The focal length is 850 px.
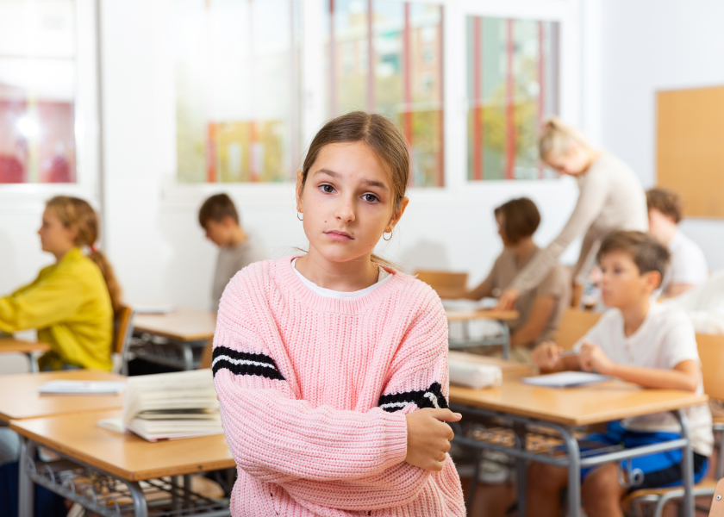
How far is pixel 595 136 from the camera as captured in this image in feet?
22.2

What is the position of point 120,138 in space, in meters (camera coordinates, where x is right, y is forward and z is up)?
(-1.43, 5.02, 0.71)

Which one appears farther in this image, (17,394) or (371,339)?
(17,394)

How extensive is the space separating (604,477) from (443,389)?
53.9 inches

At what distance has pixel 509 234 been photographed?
173 inches

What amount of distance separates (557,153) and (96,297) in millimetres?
2137

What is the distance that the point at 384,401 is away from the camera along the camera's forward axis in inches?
49.4

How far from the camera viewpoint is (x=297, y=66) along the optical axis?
5555 millimetres

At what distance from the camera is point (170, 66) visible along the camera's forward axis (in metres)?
5.14

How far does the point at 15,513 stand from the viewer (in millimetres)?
2389

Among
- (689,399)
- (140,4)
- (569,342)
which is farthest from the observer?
(140,4)

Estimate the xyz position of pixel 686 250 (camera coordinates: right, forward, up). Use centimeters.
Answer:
(176, 459, 4)

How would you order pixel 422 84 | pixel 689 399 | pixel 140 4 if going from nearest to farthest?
1. pixel 689 399
2. pixel 140 4
3. pixel 422 84

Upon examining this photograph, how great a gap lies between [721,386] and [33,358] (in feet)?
8.18

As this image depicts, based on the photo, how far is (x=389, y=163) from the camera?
128cm

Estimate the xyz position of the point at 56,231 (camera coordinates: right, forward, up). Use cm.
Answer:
(-125, 346, 11)

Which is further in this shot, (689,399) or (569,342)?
(569,342)

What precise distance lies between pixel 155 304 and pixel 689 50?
160 inches

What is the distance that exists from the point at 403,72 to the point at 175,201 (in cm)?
188

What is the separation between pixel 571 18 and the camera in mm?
6598

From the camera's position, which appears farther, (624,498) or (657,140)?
(657,140)

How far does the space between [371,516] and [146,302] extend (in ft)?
12.8

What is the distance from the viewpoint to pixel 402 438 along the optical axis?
1183mm
